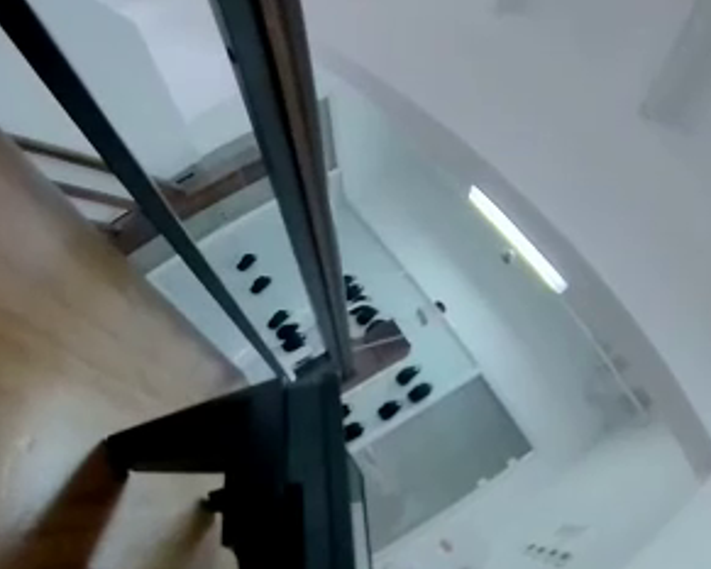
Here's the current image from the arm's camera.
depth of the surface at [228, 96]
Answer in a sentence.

It's roughly 3.20 meters from the lens.

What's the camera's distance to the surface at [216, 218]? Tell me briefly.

Depth: 4.10 meters.

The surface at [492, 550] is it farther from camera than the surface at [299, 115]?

yes

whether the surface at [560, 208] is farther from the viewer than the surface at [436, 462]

no

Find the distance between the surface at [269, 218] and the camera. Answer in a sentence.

It's about 4.76 meters away.

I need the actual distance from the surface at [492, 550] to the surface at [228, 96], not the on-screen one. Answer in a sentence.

The distance is about 4.32 meters.

